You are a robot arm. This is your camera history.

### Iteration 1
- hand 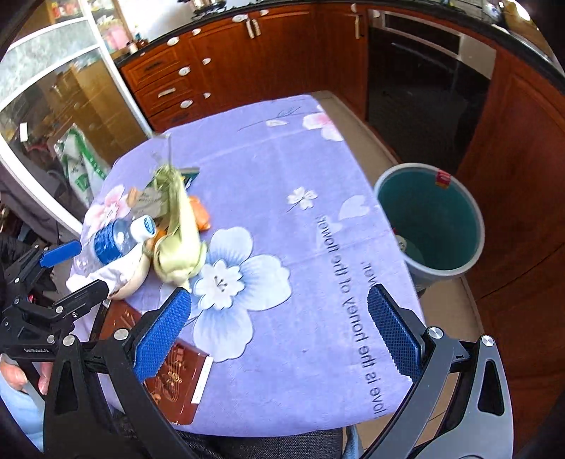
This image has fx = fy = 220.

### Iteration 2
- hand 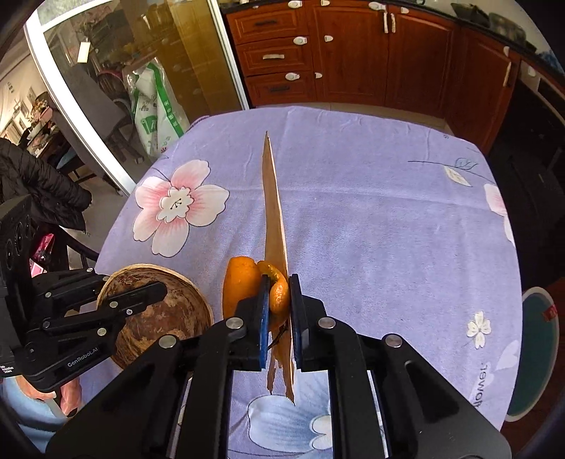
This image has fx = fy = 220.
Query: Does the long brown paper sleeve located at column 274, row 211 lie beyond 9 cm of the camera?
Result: Yes
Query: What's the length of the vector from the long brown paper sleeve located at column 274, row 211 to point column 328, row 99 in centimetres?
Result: 125.0
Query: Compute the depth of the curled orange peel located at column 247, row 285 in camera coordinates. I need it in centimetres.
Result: 11.9
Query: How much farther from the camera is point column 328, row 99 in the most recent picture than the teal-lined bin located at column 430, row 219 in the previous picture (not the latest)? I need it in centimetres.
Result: 68.8
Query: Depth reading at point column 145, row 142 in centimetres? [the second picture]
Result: 91.6
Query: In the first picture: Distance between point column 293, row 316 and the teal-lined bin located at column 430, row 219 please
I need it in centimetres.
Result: 40.8
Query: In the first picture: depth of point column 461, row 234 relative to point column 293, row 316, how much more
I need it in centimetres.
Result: 11.1
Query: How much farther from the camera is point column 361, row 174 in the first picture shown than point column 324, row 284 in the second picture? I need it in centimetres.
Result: 10.2
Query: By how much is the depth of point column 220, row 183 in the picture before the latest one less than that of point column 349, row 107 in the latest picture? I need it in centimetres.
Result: 76.5
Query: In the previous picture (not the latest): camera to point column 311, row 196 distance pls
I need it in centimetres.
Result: 29.3
